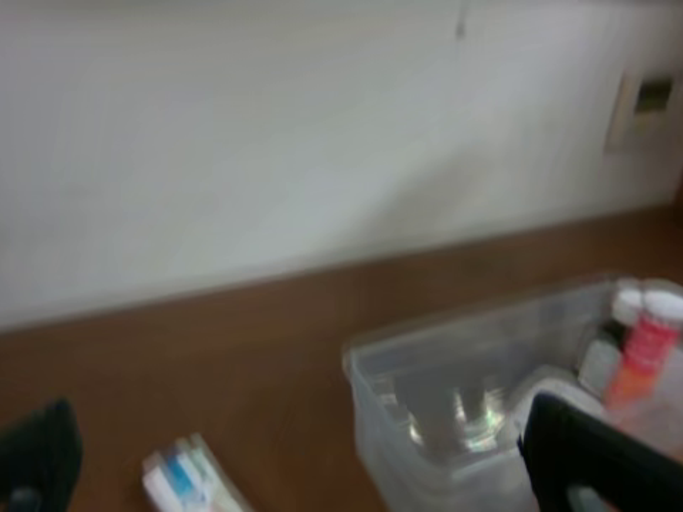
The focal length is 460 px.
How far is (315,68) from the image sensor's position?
60.4 cm

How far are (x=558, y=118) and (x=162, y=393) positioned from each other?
747 mm

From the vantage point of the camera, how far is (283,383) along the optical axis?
1.611 feet

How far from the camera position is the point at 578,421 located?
8.2cm

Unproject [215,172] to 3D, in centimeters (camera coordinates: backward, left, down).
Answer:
(-60.4, 16.8, -11.1)

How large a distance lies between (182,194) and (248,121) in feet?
0.422

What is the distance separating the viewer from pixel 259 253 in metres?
0.680

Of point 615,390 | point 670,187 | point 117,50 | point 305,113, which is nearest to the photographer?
point 615,390

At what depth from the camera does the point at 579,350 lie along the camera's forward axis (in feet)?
1.675

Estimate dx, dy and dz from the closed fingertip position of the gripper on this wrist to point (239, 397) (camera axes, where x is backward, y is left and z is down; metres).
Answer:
(-0.375, 0.097, 0.112)

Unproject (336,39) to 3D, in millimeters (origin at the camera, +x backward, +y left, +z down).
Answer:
(-600, 7, -282)

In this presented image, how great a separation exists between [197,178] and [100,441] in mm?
334

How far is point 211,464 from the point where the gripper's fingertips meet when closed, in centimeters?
31.3

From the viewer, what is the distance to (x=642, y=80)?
843 mm

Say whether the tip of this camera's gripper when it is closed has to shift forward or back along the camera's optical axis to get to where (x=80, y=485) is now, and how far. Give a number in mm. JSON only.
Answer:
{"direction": "forward", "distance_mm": 277}

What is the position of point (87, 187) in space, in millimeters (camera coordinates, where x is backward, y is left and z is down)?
(-546, 314, -85)

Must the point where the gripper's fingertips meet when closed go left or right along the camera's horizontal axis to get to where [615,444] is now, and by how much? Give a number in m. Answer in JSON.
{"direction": "right", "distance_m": 0.051}

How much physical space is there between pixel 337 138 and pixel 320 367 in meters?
0.323

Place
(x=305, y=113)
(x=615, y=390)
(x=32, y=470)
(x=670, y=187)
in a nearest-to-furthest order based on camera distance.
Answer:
(x=32, y=470)
(x=615, y=390)
(x=305, y=113)
(x=670, y=187)

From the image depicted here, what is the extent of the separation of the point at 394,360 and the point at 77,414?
0.320 meters

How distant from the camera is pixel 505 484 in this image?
316mm

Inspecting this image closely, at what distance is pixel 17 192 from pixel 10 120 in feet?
0.276

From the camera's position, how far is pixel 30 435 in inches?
2.94

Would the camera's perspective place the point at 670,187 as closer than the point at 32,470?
No

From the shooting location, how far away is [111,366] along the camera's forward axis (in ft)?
1.662

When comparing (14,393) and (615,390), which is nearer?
(615,390)

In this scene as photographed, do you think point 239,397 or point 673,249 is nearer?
point 239,397
